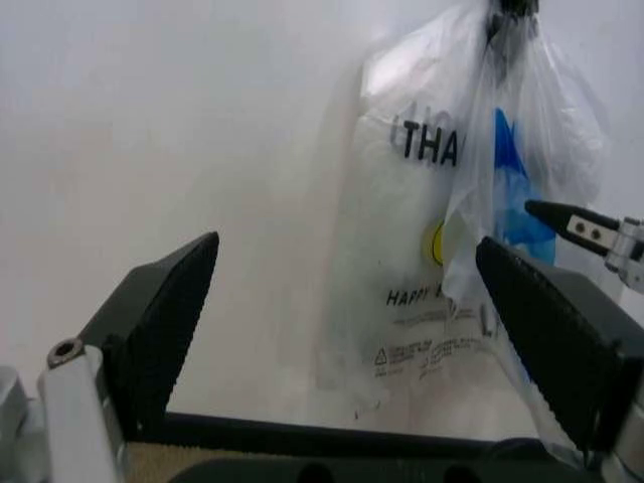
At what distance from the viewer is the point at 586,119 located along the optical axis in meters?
0.404

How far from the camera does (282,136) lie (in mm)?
418

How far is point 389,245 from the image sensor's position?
39.0 cm

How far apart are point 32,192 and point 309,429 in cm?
47.8

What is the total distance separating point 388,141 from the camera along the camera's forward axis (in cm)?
35.7

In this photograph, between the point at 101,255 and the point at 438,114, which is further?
the point at 101,255

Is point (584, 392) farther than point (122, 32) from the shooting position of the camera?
No

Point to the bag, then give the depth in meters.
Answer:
(472,181), 0.385 meters

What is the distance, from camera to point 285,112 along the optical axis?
1.343 feet

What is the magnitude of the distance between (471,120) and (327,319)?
24.4cm

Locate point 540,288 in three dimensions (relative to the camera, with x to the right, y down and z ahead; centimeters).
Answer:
(6.3, 0.9, 9.2)

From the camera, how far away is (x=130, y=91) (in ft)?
1.274

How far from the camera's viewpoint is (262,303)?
485 millimetres

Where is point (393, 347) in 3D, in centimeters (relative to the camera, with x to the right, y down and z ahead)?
(9.6, 10.0, 42.4)

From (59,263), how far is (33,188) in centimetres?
7.9

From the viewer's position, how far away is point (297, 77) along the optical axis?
0.399m

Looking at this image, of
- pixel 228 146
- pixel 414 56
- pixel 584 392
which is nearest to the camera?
pixel 584 392

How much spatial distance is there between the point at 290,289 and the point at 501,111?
32.2 centimetres
